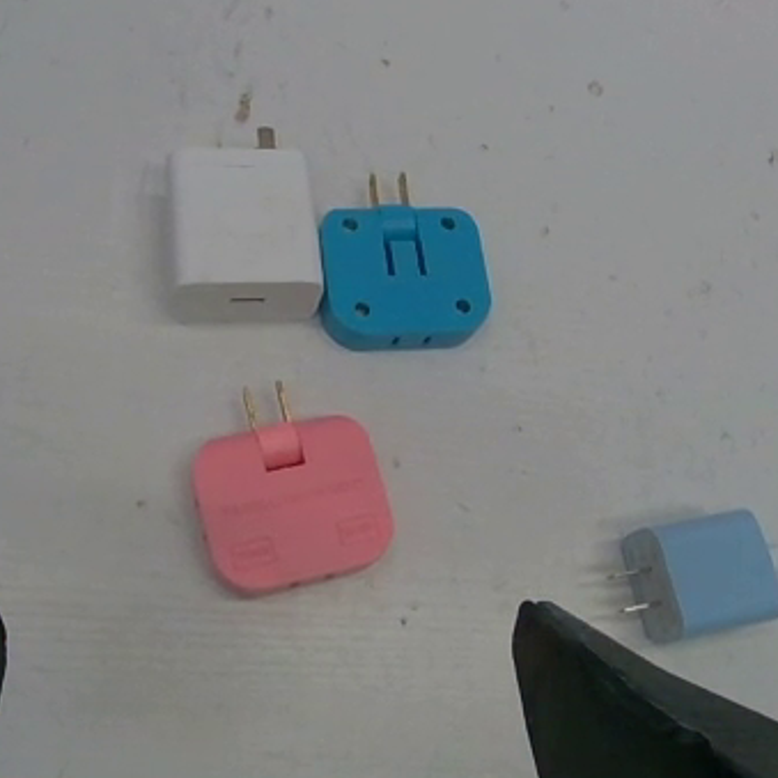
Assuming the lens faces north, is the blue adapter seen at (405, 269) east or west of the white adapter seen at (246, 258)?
east

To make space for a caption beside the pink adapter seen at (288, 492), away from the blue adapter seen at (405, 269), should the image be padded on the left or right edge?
left

